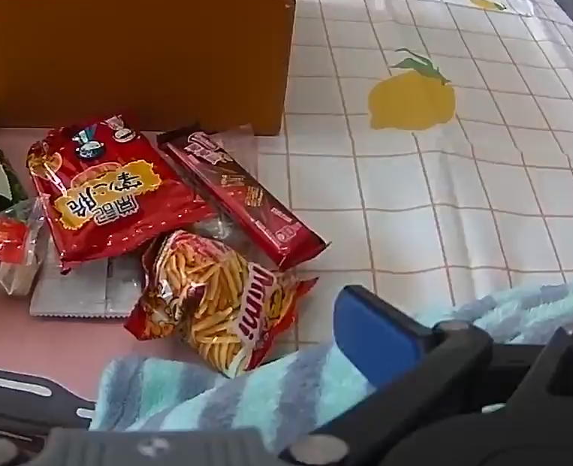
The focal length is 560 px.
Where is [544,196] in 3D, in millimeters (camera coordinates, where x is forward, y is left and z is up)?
(415, -209, 22)

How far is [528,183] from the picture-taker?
16.62 inches

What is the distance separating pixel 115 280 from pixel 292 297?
9.6 centimetres

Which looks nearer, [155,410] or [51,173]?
[155,410]

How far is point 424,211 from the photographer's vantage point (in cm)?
39.0

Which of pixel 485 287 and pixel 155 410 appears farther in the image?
pixel 485 287

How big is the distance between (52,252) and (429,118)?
1.051 ft

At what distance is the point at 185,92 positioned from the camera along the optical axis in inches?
15.02

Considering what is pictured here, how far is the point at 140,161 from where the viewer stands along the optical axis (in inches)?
12.55

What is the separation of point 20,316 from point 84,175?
0.090m

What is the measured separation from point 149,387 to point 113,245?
0.081 m

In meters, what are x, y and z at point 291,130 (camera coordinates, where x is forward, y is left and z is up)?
(0.429, -0.005, 0.079)

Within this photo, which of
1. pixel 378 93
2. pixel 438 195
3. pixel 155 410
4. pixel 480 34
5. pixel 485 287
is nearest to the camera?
pixel 155 410

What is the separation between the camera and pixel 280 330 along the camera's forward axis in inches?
10.88

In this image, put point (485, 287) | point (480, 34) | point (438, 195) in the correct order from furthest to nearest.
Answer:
point (480, 34)
point (438, 195)
point (485, 287)

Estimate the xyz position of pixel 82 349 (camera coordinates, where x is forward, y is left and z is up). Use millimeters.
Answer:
(271, 102, -63)

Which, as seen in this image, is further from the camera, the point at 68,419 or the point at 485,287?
the point at 485,287

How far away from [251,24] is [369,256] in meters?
0.169

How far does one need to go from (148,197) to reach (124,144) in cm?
4.7

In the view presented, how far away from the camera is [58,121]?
378 millimetres

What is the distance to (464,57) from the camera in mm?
526

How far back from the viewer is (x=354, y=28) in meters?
0.535

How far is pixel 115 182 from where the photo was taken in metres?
0.305
